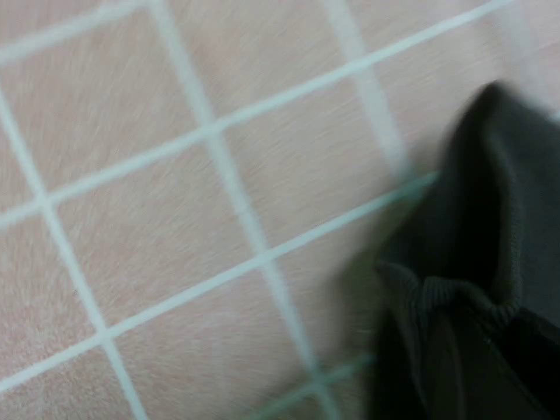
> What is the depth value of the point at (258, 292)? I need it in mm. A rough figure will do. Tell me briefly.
The point at (258, 292) sits about 137 mm away.
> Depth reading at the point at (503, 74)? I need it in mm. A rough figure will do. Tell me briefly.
Close to 149 mm.
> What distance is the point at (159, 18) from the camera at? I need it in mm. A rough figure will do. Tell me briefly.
135 mm from the camera.
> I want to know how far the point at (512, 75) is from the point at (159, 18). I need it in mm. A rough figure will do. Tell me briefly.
Best guess: 97 mm.
